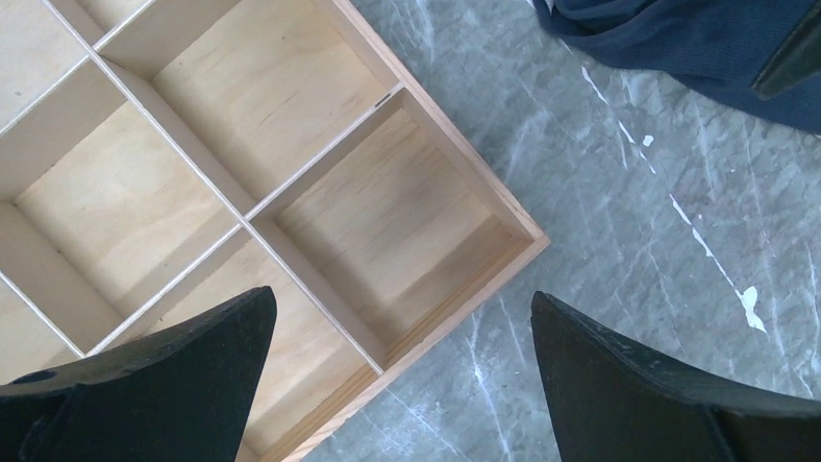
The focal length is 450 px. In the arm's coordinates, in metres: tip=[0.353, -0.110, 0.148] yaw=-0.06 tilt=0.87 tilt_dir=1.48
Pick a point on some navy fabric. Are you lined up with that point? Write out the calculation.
Navy fabric: at (701, 37)
Spot straight below the gripper: (401, 272)
Error right in the picture ≈ 0.172 m
Error up in the picture ≈ 0.140 m
Picture right, in the arm's axes = (cos(yaw), sin(yaw)) = (cos(-0.06), sin(-0.06)) = (0.998, -0.060)
Picture up, in the arm's axes = (-sin(yaw), cos(yaw)) = (0.060, 0.998)
Move = error right × picture right + error up × picture up = 0.172 × (0.998, -0.060) + 0.140 × (0.060, 0.998) = (0.180, 0.129) m
Target = tip + move = (0.353, -0.110) + (0.180, 0.129) = (0.533, 0.019) m
Distance to move = √(0.180² + 0.129²) = 0.221 m
Lined up (within 0.02 m)? 0.221 ≥ 0.02, so no
